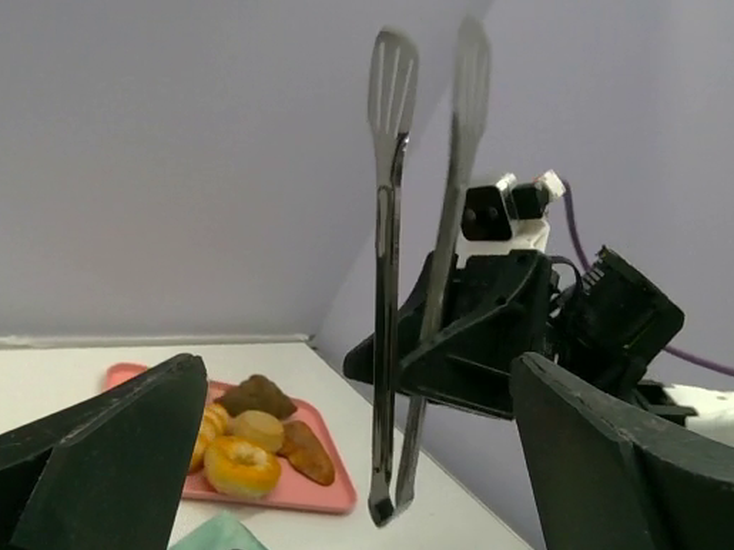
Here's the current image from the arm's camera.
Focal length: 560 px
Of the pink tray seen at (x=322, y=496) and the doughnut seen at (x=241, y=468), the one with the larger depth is the pink tray.
